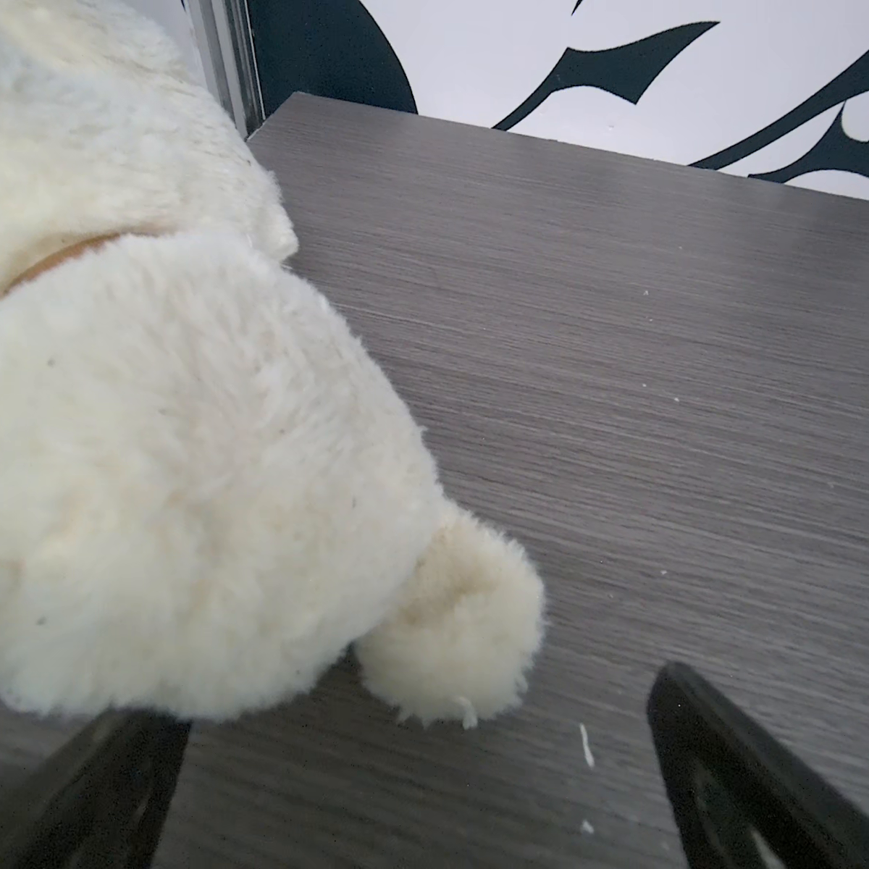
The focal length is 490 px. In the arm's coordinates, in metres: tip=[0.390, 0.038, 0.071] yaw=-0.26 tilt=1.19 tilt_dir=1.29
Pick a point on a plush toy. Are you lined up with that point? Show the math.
Plush toy: pixel (40, 392)
Spot straight below the gripper: (392, 751)
Offset right in the picture ~ -0.063 m
Offset up in the picture ~ 0.032 m
Picture right, in the arm's axes = (cos(yaw), sin(yaw)) = (cos(-0.26), sin(-0.26)) = (0.966, -0.257)
Picture up, in the arm's axes = (-sin(yaw), cos(yaw)) = (0.257, 0.966)
Move = offset right * picture right + offset up * picture up = -0.063 * (0.966, -0.257) + 0.032 * (0.257, 0.966) = (-0.053, 0.047) m
Target = tip + move = (0.390, 0.038) + (-0.053, 0.047) = (0.337, 0.085) m
Distance to move = sqrt((-0.053)**2 + 0.047**2) = 0.071 m
Lined up (within 0.02 m)? 0.071 >= 0.02, so no
